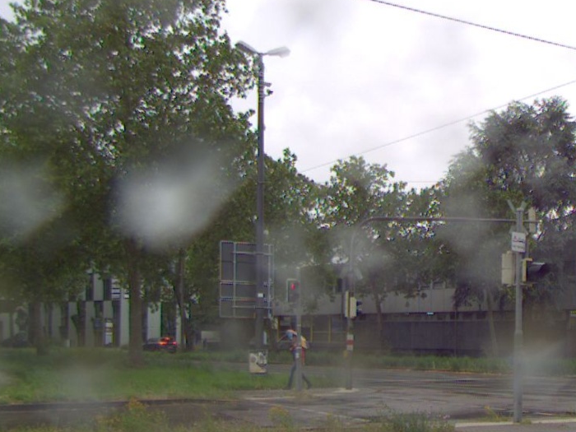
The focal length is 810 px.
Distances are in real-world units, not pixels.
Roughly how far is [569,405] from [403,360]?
2761cm

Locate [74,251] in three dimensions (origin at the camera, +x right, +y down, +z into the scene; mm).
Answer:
(-10642, 1849, 43629)

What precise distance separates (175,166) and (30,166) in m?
7.02

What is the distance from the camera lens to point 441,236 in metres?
51.0

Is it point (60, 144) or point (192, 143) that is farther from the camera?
point (60, 144)

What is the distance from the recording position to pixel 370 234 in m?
56.1

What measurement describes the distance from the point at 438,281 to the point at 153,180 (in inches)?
1552

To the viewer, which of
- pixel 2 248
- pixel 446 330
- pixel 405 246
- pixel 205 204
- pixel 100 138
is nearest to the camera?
pixel 2 248

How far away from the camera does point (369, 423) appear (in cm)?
1152

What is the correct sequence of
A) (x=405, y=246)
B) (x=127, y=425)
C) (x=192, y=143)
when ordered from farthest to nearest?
(x=405, y=246)
(x=192, y=143)
(x=127, y=425)

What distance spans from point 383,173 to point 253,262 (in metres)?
30.4

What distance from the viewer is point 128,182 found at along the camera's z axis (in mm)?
35412

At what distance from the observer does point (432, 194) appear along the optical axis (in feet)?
163

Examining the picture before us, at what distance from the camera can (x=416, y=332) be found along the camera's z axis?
230 ft

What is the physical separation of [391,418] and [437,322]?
189 feet

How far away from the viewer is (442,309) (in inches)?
2675

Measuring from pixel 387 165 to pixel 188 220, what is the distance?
2378 centimetres

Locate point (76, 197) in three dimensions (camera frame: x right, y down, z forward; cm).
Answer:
(-986, -69, 4128)

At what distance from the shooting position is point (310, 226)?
68.9 meters

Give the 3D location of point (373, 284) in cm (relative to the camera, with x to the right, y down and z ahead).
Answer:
(668, 499, 6255)

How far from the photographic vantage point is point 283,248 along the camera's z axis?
2561 inches

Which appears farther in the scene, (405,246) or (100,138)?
(405,246)

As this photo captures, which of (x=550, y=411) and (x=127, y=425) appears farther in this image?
(x=550, y=411)
